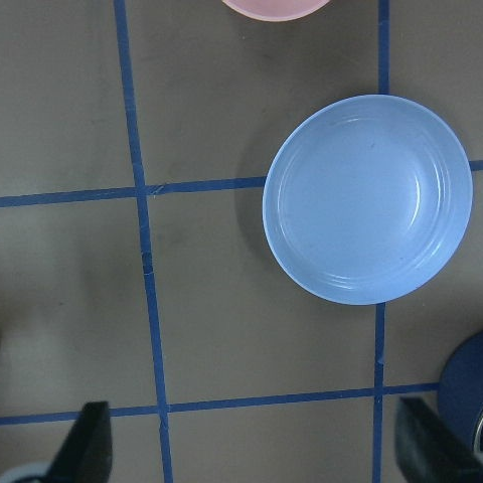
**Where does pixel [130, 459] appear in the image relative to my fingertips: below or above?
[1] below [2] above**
1

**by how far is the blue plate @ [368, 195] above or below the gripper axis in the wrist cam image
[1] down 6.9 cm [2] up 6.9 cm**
2

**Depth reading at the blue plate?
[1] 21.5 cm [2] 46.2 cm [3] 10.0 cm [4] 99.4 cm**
2

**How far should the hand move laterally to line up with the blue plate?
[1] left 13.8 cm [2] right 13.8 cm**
2

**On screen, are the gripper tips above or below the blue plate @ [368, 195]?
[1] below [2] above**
1

